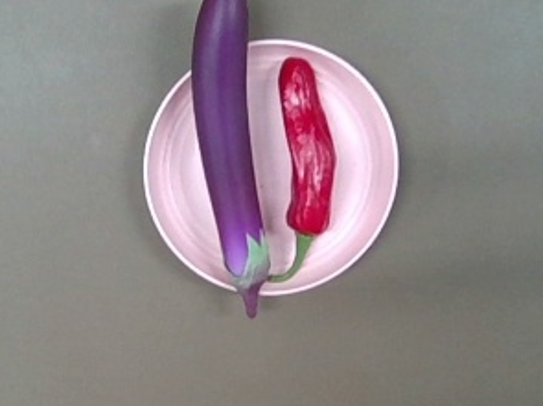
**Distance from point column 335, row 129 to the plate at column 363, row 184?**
I'd say 5.0 cm.

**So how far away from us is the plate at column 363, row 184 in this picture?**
About 59.3 cm.

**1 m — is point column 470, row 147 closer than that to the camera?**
yes

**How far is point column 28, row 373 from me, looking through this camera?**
The depth is 60.0 cm.

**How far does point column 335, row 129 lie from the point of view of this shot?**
Roughly 58.7 cm from the viewpoint.

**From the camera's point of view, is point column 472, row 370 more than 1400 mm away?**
no

